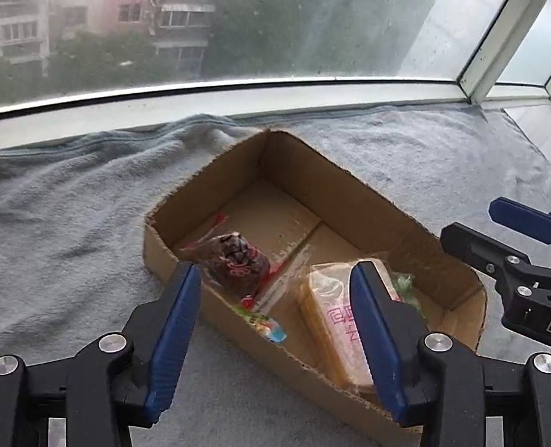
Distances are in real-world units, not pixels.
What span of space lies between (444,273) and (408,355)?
0.283 metres

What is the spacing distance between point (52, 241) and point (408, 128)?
19.56 inches

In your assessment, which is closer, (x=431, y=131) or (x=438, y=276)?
(x=438, y=276)

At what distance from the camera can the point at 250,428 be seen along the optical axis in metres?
0.240

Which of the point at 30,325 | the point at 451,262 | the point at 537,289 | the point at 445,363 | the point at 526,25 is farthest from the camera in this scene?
the point at 526,25

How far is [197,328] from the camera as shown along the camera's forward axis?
0.273 metres

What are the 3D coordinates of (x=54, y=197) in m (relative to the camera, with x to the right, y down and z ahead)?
(-0.195, -0.017, 0.293)

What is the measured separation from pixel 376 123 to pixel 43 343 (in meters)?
0.487

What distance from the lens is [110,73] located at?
1.104 feet

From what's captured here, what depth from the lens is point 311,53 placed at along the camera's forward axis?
17.63 inches

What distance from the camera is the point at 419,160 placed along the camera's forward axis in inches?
19.50

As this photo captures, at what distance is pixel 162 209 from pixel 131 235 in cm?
6.3

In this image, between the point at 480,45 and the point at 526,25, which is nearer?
the point at 526,25

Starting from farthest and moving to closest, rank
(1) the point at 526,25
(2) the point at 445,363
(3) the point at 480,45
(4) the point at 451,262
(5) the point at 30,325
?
(3) the point at 480,45 > (1) the point at 526,25 > (4) the point at 451,262 > (5) the point at 30,325 > (2) the point at 445,363

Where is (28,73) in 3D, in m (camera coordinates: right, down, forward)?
(-0.238, -0.135, 0.284)

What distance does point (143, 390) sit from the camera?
6.8cm

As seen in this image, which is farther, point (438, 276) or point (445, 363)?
point (438, 276)

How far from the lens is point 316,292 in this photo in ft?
0.909

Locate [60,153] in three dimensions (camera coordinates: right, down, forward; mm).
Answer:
(-208, -62, 318)

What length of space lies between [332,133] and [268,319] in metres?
0.277

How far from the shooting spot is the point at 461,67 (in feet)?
2.137

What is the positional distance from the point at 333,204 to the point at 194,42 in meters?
0.221

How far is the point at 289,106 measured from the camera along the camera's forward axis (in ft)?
1.491
